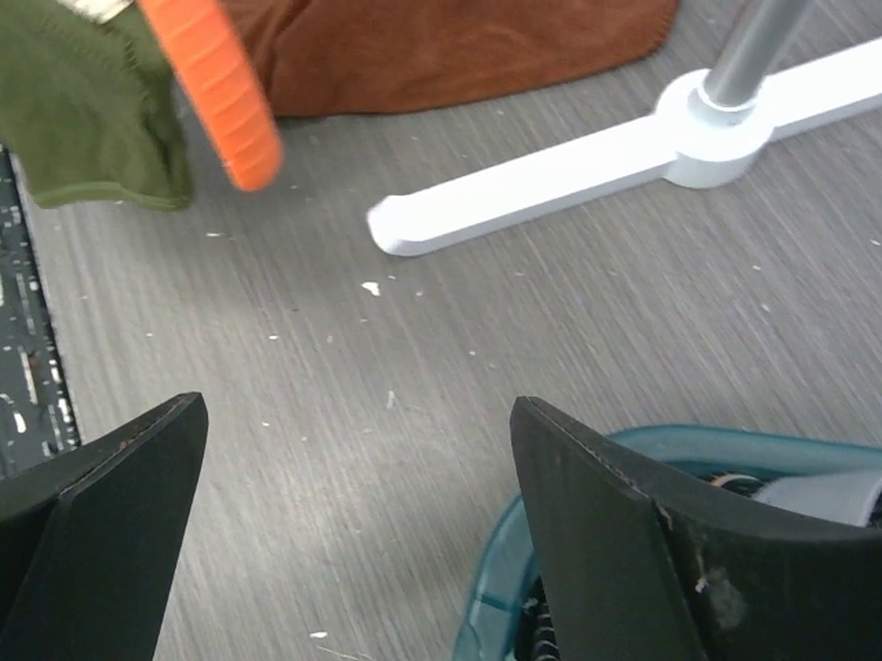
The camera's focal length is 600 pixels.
<question>If you stood in front of the camera looking at it, would the teal basket at pixel x=703, y=450 be on your right?</question>
<answer>No.</answer>
<question>If the image were rotated by two quarter turns, would the teal basket at pixel x=703, y=450 sit on the left or right?</question>
<answer>Left.</answer>
